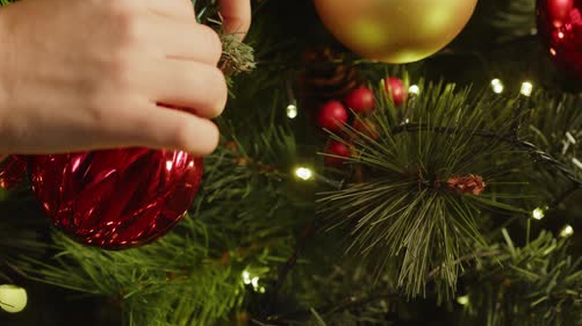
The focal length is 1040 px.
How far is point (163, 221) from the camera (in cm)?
50.4
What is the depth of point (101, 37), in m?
0.430
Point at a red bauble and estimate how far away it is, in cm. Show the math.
Pixel: (116, 193)
Edge pixels: (37, 196), (196, 190)
Apparent size = sqrt((196 - 37)**2 + (196 - 190)**2) = 159 px
Real size ~ 7.6 cm
Depth = focal length * real size / apparent size = 1040 * 7.6 / 159 = 49.7 cm
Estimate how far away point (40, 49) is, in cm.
43.0
